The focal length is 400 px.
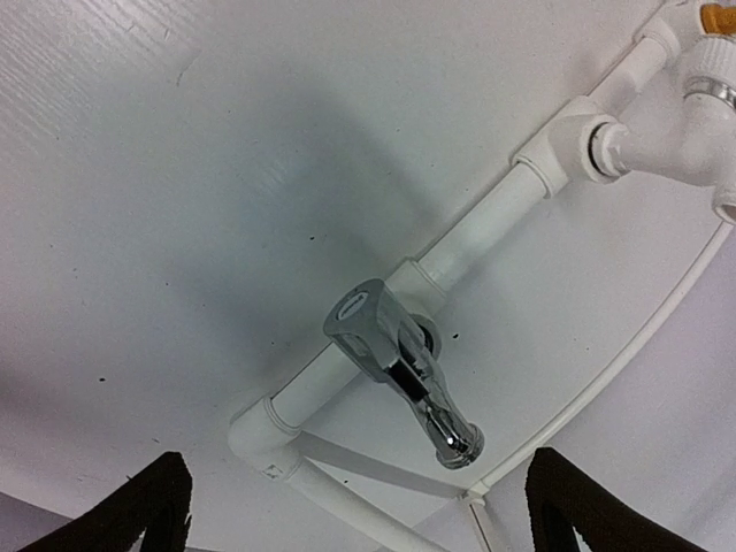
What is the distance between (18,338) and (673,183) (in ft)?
1.81

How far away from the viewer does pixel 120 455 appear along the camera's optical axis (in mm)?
239

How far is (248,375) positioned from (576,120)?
245 millimetres

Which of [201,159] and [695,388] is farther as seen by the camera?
[695,388]

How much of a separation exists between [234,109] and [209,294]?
9.7cm

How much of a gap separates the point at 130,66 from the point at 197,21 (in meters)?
0.03

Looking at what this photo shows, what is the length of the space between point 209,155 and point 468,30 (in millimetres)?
144

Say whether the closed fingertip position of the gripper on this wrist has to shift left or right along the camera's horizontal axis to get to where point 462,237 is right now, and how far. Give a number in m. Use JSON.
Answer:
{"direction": "right", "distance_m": 0.055}

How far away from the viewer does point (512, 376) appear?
36.0 centimetres

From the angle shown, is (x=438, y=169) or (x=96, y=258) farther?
(x=438, y=169)

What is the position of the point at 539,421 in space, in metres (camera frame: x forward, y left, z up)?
(0.455, -0.234, -0.188)

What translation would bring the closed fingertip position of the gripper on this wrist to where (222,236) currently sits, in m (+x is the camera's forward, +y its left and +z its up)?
(0.094, 0.070, 0.071)

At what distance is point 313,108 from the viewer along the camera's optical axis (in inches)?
6.73

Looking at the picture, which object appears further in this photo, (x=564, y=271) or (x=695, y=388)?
(x=695, y=388)

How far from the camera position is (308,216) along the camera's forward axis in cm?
20.0

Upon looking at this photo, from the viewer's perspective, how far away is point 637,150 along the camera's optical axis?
5.71 inches

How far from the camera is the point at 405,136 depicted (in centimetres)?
19.4

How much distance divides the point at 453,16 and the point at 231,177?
0.449ft

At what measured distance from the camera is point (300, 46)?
153 mm

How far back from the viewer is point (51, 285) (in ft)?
0.53

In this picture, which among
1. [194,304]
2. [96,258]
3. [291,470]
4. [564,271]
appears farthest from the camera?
[564,271]

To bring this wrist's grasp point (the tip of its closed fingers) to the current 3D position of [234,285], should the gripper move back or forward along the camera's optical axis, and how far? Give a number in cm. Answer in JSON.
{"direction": "forward", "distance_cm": 11.0}

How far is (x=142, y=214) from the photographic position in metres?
0.17

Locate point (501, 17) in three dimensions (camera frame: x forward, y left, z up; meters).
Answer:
(0.174, -0.077, 0.140)

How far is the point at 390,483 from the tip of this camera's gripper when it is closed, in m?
0.35

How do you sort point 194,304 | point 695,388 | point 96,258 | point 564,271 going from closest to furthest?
point 96,258
point 194,304
point 564,271
point 695,388

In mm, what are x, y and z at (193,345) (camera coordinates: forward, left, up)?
(214, 96, -40)
